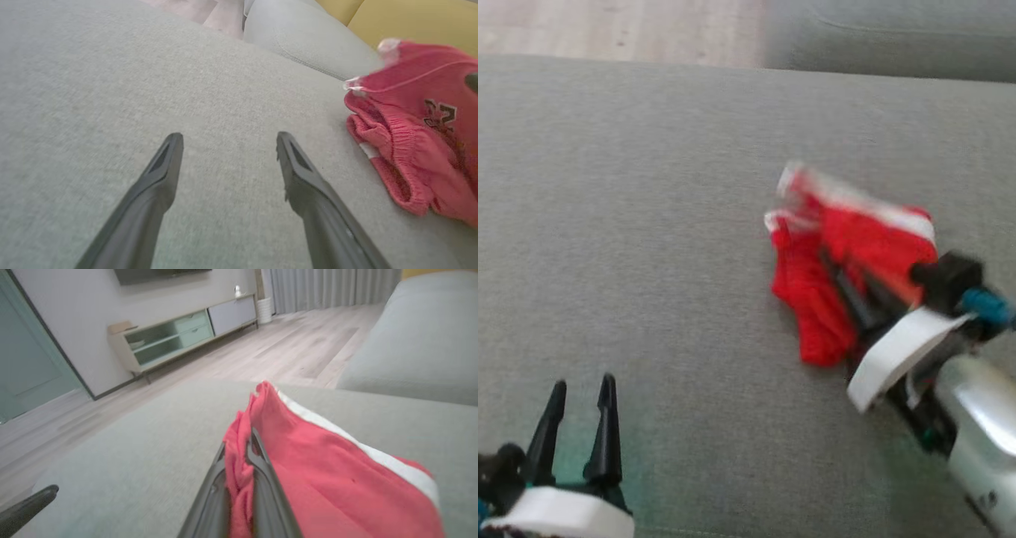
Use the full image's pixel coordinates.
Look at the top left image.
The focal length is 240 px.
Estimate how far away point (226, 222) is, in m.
0.148
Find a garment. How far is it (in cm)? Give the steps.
Location: (424, 149)
Opposite edges: (420, 215), (471, 57)
Apparent span = √((471 − 420)² + (215 − 57)²) = 166 px
True span ≈ 13.9 cm
Depth = focal length × true span ÷ apparent span = 240 × 13.9 ÷ 166 = 20.1 cm
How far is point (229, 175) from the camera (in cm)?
17.2
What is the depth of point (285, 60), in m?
0.397
